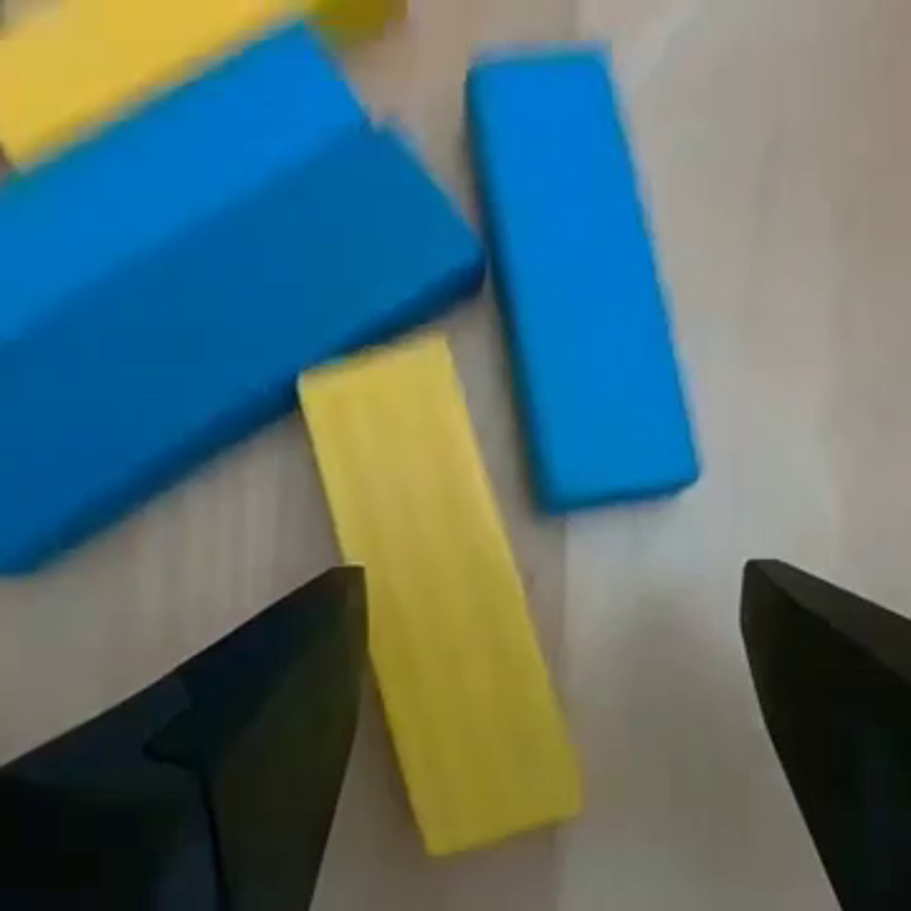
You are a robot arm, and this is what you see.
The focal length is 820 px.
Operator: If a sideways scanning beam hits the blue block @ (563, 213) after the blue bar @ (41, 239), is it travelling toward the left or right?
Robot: Right
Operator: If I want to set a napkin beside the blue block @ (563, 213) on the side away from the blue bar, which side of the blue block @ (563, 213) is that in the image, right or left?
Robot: Right
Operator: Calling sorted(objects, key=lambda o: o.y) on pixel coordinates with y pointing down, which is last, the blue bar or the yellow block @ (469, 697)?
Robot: The yellow block
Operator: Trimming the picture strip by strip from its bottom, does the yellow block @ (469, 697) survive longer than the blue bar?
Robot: No
